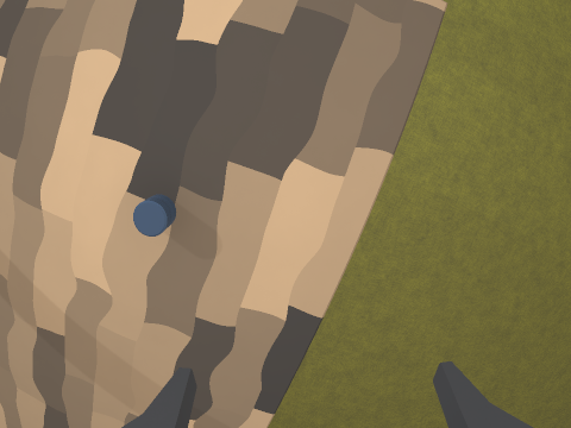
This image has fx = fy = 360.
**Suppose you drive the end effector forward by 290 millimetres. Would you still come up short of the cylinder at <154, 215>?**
nope

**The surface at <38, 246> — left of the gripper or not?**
yep

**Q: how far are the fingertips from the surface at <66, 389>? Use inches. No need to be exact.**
15 inches

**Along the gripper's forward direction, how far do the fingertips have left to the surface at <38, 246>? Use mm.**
162 millimetres

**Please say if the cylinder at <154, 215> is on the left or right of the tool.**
left

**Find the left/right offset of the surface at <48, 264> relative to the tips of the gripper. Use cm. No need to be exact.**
24 centimetres to the left

